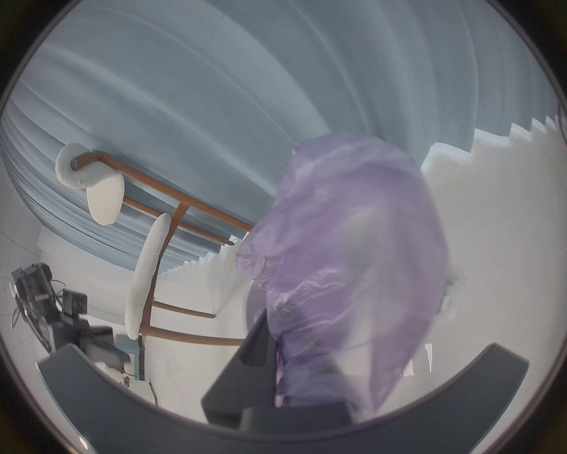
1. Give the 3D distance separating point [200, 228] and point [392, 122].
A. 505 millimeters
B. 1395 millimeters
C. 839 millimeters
C.
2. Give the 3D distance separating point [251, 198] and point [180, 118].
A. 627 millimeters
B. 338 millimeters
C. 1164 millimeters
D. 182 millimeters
B.
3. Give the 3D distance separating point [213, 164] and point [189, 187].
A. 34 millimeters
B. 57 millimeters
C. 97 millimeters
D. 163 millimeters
C.
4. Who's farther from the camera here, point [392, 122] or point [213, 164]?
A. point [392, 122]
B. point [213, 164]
B.
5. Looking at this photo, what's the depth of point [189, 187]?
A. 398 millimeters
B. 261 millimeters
A.
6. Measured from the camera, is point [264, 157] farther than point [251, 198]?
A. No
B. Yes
A.
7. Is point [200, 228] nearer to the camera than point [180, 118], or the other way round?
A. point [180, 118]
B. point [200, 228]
A.
